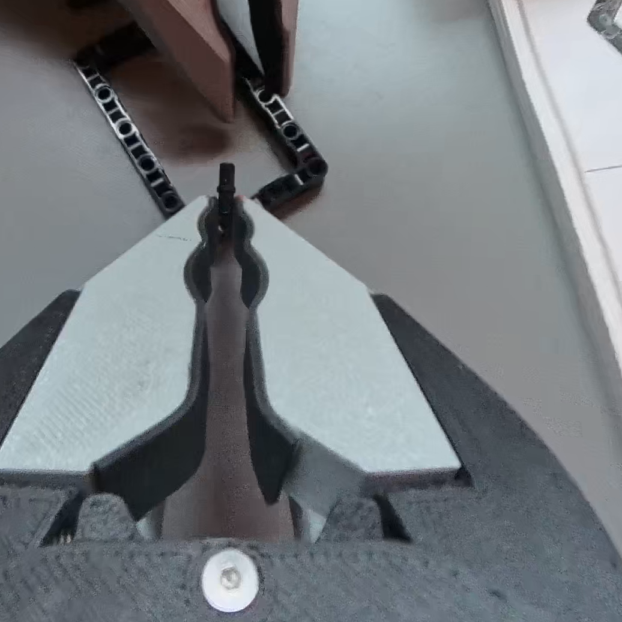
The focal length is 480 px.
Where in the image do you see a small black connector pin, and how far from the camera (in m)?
[224, 182], 0.144 m

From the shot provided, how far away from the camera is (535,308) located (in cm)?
17.3

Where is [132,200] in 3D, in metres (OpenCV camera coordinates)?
(-0.064, -0.041, 0.159)

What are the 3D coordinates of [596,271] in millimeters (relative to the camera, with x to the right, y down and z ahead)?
(87, -16, 171)

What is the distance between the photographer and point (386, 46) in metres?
0.176

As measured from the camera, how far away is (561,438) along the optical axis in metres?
0.169

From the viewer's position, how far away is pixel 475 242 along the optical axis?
173mm

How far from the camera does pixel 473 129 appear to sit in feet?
0.580

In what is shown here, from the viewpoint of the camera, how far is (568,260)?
17.6cm

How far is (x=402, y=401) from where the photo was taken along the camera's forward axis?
0.264ft

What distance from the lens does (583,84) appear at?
6.98 inches
